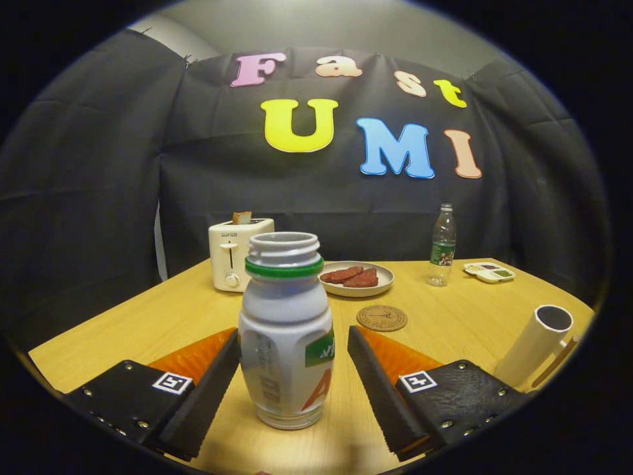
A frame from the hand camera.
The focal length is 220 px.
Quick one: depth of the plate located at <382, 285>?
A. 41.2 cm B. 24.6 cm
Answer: A
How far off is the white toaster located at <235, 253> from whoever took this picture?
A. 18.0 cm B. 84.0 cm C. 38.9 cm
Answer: C
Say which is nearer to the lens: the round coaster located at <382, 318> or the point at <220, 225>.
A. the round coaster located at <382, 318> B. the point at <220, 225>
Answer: A
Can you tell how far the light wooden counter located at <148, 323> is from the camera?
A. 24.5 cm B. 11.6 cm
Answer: A
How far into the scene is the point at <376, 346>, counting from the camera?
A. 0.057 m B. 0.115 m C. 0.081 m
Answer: B
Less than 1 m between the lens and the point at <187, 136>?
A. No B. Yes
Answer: B
